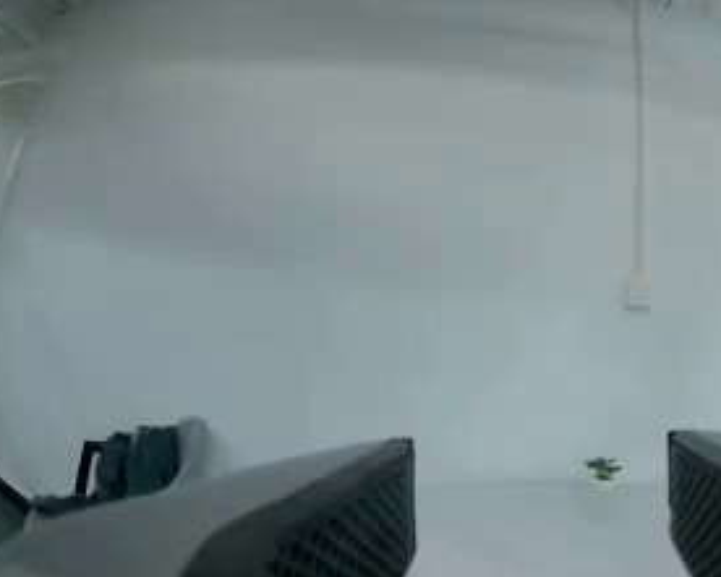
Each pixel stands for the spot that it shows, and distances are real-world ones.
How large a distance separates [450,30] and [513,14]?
0.250m

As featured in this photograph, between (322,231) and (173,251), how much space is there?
0.569 metres

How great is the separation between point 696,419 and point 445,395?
756mm

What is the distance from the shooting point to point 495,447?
40.88 inches

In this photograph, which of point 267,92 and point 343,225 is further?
point 267,92

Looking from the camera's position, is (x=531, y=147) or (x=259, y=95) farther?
(x=259, y=95)

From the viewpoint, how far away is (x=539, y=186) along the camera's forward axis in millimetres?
1074

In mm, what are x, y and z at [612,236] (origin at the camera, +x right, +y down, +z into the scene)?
(727, -147, 984)

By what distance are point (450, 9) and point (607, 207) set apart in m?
0.973

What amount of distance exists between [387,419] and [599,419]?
0.605 metres

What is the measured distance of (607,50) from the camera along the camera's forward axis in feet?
3.432

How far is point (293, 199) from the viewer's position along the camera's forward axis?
1326 mm

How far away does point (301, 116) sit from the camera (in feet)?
4.483

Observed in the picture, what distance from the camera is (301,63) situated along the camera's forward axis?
1409 mm

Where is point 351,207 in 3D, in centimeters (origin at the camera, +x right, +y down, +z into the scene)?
(-3.5, -24.8, 125.7)

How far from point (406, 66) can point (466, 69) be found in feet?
0.703

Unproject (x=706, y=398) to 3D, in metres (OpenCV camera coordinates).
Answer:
(0.964, 0.372, 0.837)

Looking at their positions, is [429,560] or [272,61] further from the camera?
[272,61]

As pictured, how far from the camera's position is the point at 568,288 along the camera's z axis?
1.014 metres

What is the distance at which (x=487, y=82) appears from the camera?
117.2cm

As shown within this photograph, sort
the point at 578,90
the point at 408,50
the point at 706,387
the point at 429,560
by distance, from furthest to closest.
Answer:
the point at 408,50 > the point at 578,90 > the point at 706,387 > the point at 429,560

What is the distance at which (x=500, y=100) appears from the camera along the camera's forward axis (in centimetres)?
114.7

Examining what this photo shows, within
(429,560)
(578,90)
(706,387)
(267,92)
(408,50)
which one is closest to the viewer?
(429,560)
